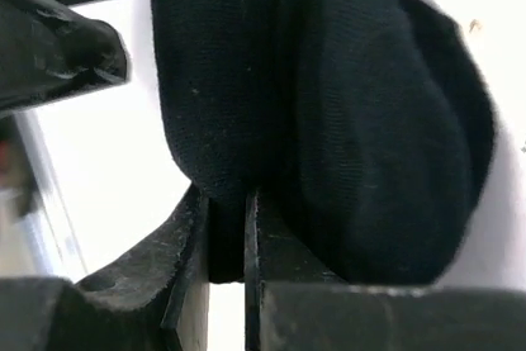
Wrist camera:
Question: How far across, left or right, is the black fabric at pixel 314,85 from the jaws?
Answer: right: 2.1 cm

